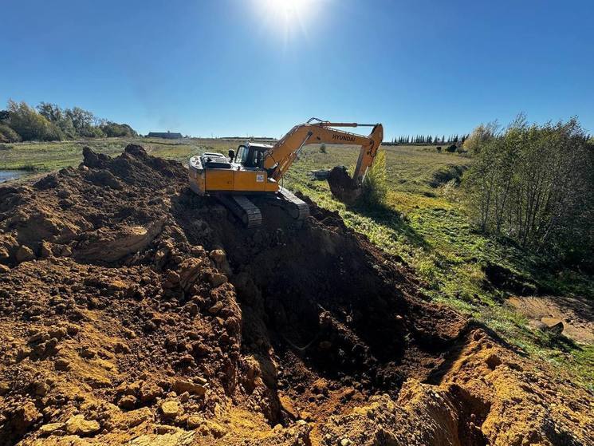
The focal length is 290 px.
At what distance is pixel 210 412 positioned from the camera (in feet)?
11.6

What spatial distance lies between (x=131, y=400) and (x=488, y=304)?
1033 cm

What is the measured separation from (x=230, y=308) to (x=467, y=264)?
11.2m

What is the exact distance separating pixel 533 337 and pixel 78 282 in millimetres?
10552

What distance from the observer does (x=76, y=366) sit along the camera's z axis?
3.54 metres

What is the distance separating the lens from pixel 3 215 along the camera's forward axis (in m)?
5.90

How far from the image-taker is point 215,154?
11384 millimetres

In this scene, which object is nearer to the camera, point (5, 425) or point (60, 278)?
point (5, 425)

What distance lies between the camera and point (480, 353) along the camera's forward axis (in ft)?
18.4

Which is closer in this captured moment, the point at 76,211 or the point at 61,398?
the point at 61,398

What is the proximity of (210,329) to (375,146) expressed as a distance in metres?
12.8

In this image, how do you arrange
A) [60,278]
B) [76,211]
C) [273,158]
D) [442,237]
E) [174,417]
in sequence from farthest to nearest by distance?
1. [442,237]
2. [273,158]
3. [76,211]
4. [60,278]
5. [174,417]

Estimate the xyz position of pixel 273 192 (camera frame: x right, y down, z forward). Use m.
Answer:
(-0.86, -1.09, 10.47)

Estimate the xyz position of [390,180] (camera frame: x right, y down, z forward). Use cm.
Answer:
(922, -420, 2889)

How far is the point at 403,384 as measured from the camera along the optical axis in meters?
5.15

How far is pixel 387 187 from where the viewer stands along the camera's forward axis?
62.3ft

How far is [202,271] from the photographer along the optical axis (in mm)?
6173

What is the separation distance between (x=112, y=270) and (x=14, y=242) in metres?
1.72

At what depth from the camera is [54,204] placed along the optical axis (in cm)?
676

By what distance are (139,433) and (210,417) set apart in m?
0.82

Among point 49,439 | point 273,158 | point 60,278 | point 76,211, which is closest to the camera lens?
point 49,439

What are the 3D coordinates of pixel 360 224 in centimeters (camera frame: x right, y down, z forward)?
(328, 7, 1504)

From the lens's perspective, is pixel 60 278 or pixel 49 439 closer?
pixel 49 439
